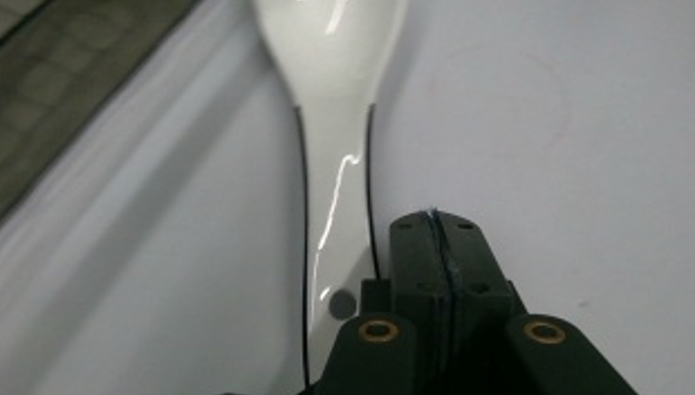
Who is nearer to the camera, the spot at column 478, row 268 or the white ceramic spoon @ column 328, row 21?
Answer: spot at column 478, row 268
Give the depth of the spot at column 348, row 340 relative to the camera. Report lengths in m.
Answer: 0.066
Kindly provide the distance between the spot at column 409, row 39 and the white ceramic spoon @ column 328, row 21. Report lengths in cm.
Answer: 3.0
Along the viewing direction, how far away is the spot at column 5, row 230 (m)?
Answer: 0.122
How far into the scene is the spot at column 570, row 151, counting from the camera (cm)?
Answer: 12.8
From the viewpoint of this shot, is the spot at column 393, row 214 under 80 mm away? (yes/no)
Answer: No.
